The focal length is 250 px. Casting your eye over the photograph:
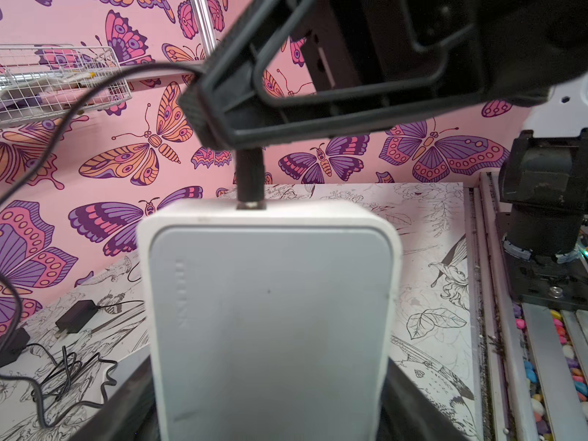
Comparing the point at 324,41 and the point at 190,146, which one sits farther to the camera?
the point at 190,146

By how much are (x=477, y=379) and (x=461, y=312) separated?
77 millimetres

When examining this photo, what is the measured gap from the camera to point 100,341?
0.36 meters

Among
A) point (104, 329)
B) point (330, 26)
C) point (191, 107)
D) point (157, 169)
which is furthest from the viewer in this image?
point (157, 169)

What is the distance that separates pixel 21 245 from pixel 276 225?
665 mm

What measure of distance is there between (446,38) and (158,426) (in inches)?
5.19

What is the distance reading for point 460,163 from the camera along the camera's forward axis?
2.109ft

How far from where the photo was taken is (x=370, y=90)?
0.07m

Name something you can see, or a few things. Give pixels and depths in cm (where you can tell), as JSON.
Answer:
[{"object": "port", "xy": [251, 205], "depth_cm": 6.7}, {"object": "black plug", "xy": [250, 179]}, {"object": "white switch", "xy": [268, 305], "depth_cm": 6.8}]

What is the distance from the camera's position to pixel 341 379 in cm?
7.5

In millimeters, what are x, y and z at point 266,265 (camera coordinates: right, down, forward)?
(-8, 11, 65)

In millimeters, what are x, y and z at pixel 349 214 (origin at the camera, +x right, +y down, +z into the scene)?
(14, -2, 68)

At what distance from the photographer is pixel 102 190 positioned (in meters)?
0.56

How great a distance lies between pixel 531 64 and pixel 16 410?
539 millimetres

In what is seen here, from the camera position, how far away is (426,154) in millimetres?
665

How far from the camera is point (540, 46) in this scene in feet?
0.22

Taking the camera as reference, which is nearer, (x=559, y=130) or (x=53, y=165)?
(x=559, y=130)

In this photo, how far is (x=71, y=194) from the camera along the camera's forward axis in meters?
0.51
